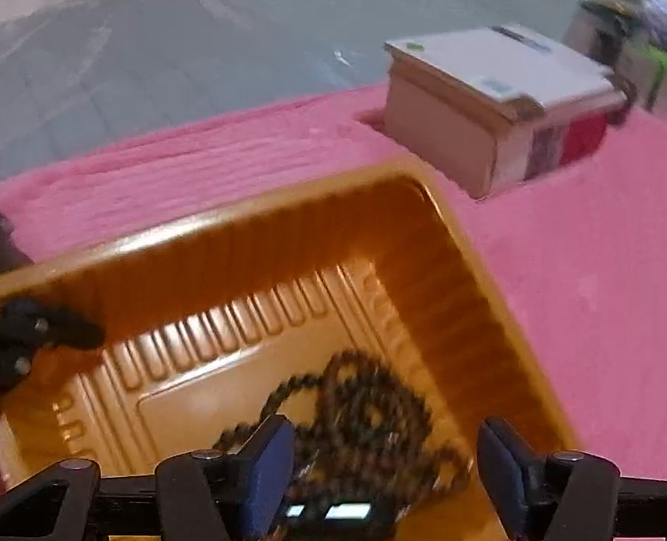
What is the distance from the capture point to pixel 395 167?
1.029 feet

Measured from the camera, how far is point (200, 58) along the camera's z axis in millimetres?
731

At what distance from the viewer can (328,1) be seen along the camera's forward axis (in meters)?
0.950

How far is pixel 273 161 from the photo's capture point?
1.792 feet

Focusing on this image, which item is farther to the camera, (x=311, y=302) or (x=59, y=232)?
(x=59, y=232)

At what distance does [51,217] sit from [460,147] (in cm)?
36.9

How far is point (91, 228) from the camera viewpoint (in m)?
0.450

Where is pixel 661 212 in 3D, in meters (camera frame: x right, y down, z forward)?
(0.351, -0.065, 0.561)

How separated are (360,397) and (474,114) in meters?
0.304

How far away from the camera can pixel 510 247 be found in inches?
19.19

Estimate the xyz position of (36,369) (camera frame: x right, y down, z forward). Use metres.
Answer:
(-0.145, 0.047, 0.258)

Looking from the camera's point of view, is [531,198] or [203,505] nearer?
[203,505]

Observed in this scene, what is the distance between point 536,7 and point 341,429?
1.076 metres

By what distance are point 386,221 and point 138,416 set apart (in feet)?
0.566

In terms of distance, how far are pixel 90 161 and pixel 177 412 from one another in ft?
1.050

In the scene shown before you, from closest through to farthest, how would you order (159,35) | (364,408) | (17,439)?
(17,439)
(364,408)
(159,35)

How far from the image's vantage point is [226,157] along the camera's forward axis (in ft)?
1.794

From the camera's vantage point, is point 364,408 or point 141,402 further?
point 364,408

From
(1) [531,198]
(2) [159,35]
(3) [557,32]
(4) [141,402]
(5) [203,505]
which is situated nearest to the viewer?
(5) [203,505]

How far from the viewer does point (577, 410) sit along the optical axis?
0.363 metres

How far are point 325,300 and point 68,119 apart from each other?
0.438m

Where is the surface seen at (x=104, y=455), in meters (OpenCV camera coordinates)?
(-0.114, 0.089, 0.264)

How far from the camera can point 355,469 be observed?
29.8 cm
